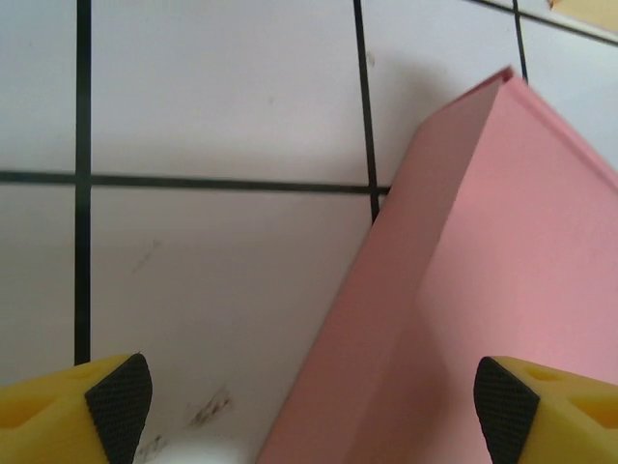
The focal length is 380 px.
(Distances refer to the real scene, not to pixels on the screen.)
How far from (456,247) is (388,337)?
32mm

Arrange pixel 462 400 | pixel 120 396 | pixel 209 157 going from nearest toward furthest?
pixel 120 396 → pixel 462 400 → pixel 209 157

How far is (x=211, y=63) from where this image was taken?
131 millimetres

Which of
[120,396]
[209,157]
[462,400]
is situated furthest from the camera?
[209,157]

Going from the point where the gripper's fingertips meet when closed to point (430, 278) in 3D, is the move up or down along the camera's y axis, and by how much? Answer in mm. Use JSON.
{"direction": "up", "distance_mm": 22}

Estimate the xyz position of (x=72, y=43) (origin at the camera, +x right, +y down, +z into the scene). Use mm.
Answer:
(-71, -57, 114)

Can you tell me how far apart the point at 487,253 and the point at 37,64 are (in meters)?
0.14

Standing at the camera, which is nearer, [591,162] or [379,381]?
[379,381]

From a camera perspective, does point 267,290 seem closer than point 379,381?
No

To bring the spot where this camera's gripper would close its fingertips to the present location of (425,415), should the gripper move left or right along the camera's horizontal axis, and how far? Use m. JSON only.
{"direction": "right", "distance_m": 0.029}

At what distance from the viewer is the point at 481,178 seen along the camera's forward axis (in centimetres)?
11.4

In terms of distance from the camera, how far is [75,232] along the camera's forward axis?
0.11m

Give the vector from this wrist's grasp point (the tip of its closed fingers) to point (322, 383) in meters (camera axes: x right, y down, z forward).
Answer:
(0.003, 0.011, 0.021)

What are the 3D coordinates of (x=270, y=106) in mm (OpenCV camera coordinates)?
(-13, -46, 137)

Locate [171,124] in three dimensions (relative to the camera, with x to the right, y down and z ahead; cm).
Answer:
(-4.4, -3.5, 12.3)

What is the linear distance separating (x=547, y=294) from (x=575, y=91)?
15.7 cm

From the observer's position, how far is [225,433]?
117 mm

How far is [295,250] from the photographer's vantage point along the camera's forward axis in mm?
134

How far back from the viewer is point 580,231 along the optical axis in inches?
5.08

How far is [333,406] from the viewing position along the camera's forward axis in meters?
0.10

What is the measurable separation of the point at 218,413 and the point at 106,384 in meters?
0.05

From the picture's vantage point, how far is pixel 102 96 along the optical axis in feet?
0.38

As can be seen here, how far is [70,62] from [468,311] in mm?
137

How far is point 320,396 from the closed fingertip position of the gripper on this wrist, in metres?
0.02

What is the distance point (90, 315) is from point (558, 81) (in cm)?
24.8

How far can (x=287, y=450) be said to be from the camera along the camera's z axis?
109 millimetres
